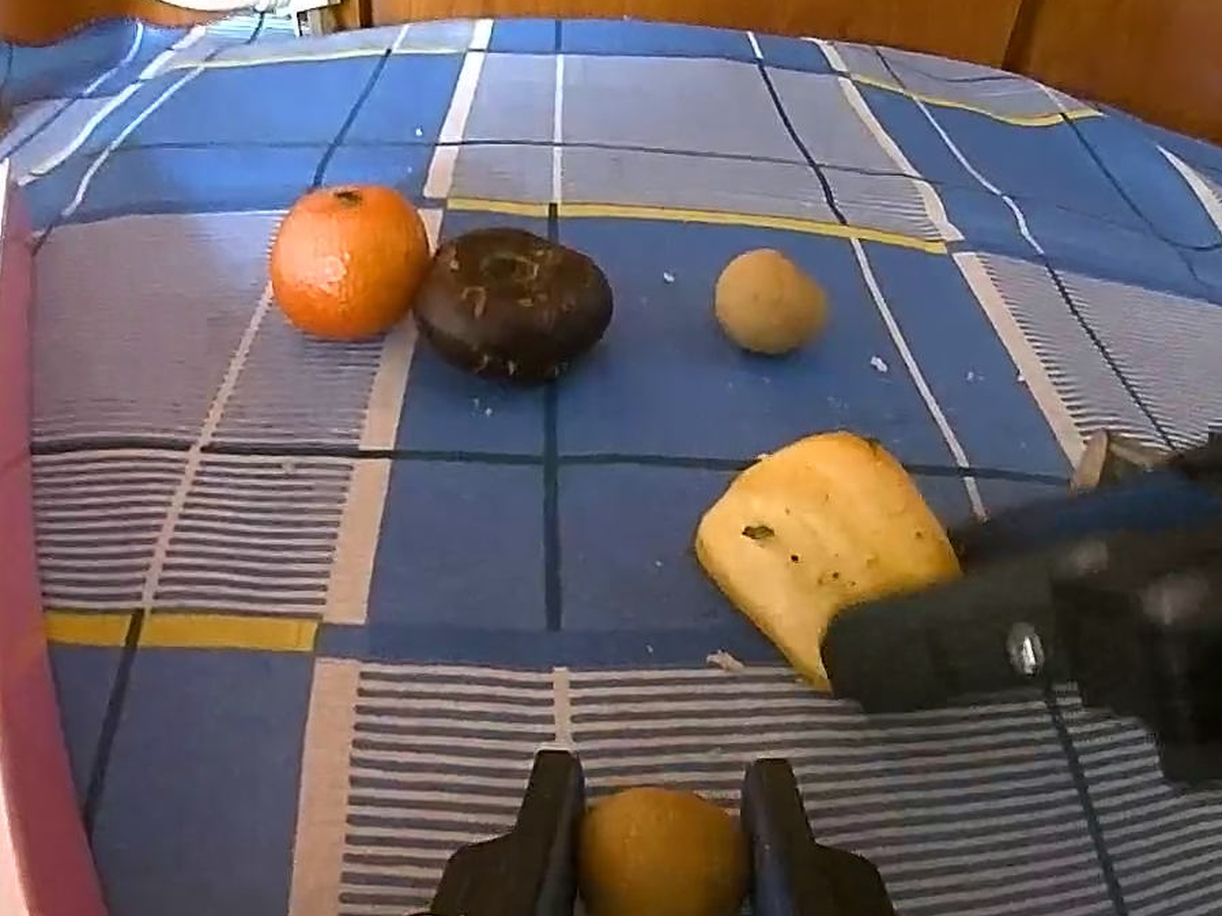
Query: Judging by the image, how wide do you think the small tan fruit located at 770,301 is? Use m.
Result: Best guess: 0.028 m.
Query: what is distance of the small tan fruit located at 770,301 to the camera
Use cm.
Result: I'd say 19.6 cm.
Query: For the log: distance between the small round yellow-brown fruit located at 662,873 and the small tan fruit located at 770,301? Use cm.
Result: The distance is about 14.2 cm.
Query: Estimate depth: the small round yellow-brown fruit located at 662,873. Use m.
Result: Somewhere near 0.101 m.
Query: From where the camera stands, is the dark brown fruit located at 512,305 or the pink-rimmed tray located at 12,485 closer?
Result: I'd say the pink-rimmed tray.
